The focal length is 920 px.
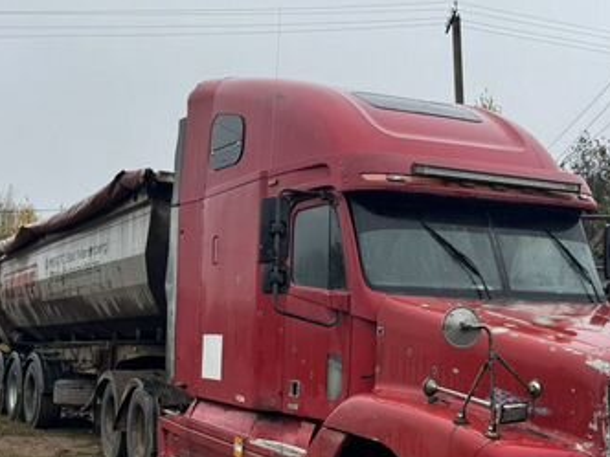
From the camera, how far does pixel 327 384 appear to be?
5.53m

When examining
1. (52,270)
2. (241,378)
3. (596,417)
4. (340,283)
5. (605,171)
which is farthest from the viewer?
(605,171)

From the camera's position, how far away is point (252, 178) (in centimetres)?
668

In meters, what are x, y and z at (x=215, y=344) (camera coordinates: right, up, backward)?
(-0.68, -0.89, -7.02)

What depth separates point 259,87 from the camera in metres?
6.90

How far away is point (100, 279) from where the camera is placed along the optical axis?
10.1 meters

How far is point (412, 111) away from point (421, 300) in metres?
1.72

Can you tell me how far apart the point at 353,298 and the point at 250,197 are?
1.61 meters

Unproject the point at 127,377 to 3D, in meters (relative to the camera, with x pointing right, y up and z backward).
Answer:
(-1.86, -1.57, -9.63)

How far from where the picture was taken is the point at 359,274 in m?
5.37

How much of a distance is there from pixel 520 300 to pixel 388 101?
5.86 ft

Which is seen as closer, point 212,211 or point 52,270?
point 212,211

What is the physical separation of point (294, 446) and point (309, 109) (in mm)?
2226

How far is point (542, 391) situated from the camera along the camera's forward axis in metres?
4.25

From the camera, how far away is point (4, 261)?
49.4 feet

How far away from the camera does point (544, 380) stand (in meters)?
4.26

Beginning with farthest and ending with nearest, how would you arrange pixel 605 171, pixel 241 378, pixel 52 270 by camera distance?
pixel 605 171, pixel 52 270, pixel 241 378

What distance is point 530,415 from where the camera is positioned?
14.0 feet

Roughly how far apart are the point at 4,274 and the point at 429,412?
464 inches

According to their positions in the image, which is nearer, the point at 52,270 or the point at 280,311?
the point at 280,311

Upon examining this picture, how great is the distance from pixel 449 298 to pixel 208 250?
102 inches

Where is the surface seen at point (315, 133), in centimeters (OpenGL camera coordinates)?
(7, 61, -604)

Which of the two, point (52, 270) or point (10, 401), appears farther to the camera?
point (10, 401)
